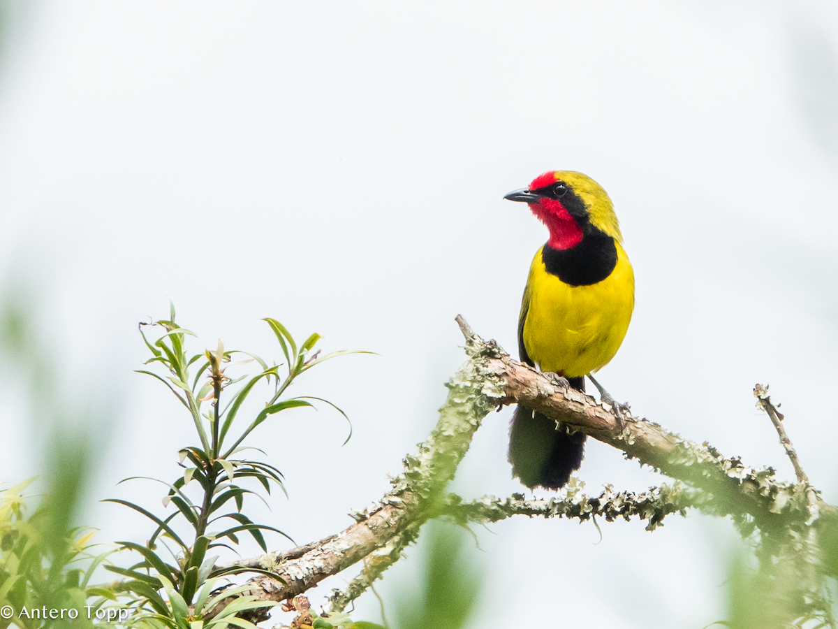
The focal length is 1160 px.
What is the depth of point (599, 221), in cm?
81.6
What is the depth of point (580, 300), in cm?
76.6
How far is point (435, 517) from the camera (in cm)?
28.8
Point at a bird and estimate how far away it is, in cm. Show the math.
Position in the image: (569, 314)
Opposite edges: (546, 487), (584, 175)
Apparent span = sqrt((584 - 546)**2 + (487 - 175)**2) = 314 px
Physical span ~ 21.1 cm
Distance from the camera = focal length * physical span / apparent span = 1160 * 21.1 / 314 = 77.9 cm
